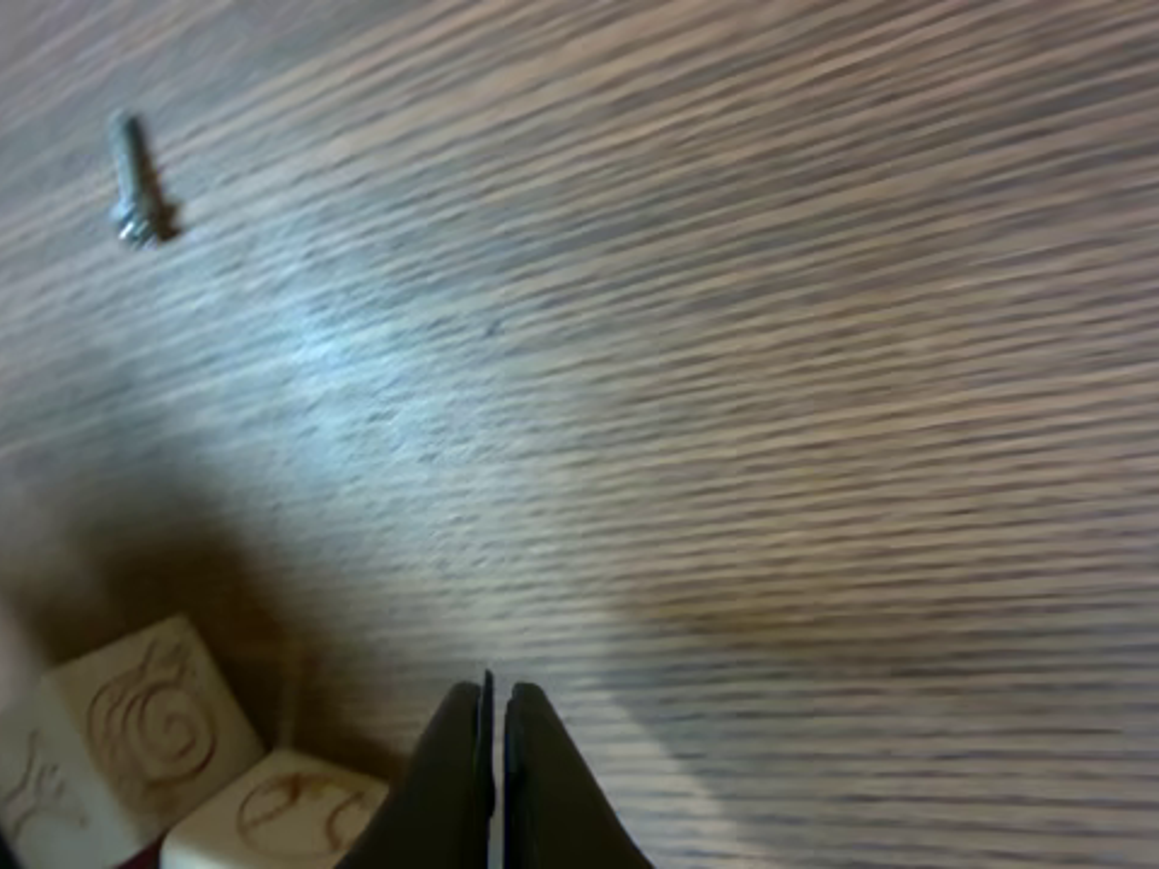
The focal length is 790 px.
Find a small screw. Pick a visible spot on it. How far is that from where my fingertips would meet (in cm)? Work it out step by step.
Where the fingertips would meet: at (495, 720), depth ≈ 9.5 cm
Small screw: at (138, 194), depth ≈ 13.4 cm
Ahead = object depth − fingertip depth = 13.4 − 9.5 = 3.9 cm
Right of the fingertips ≈ -6.1 cm
Down from the fingertips ≈ -7.6 cm
Total distance = √(ahead² + right² + down²) = √(3.9² + (-6.1)² + (-7.6)²) = 10.5 cm
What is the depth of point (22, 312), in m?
0.15
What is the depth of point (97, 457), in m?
0.15
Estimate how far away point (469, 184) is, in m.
0.11
